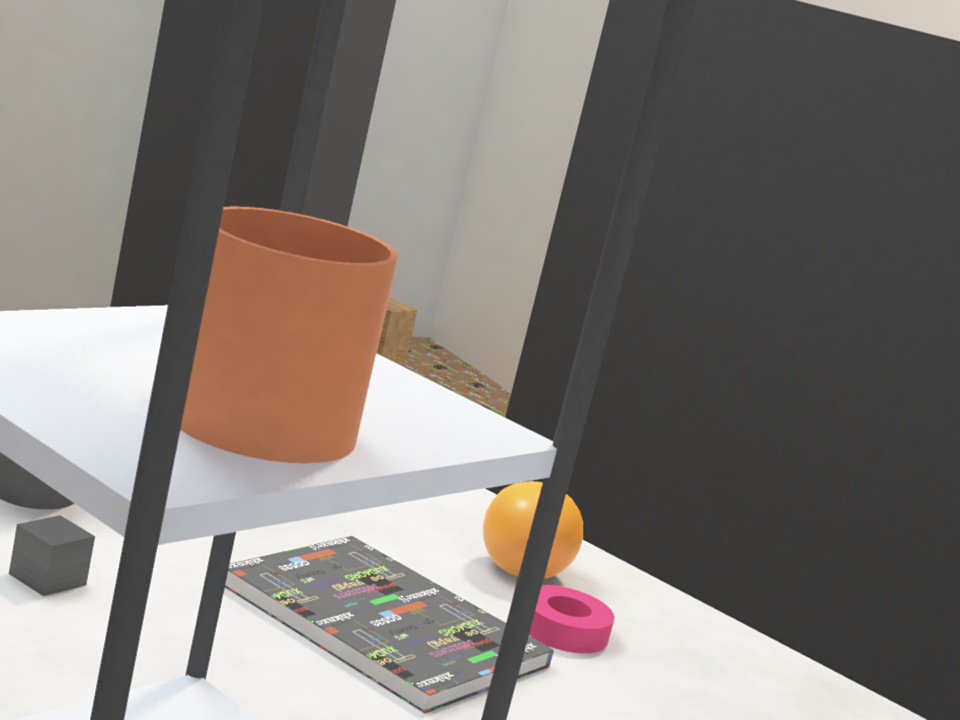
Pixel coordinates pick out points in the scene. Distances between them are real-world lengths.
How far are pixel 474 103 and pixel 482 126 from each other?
0.077m

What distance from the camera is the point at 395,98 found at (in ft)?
16.047

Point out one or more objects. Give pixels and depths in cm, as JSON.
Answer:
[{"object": "book", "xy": [381, 620], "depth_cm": 104.1}, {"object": "cube", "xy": [51, 555], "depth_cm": 98.7}]

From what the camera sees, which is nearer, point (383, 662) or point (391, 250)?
point (391, 250)

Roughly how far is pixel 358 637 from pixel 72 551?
0.185m

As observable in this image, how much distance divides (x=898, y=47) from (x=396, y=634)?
0.718m

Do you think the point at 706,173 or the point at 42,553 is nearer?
the point at 42,553

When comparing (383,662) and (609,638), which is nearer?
(383,662)

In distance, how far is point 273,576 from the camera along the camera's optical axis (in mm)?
1067

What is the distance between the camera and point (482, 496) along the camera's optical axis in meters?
1.343

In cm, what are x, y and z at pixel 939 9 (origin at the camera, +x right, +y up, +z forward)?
(102.2, 78.0, 359.1)

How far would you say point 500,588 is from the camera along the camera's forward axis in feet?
3.835

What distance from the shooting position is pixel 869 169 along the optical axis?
1.428 meters

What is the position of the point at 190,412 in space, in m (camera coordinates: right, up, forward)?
(-0.114, -0.021, 0.637)

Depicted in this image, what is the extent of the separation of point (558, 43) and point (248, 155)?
2067 millimetres

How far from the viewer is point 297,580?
3.509 ft

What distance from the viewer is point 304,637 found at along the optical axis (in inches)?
40.22

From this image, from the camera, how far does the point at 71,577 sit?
100.8cm
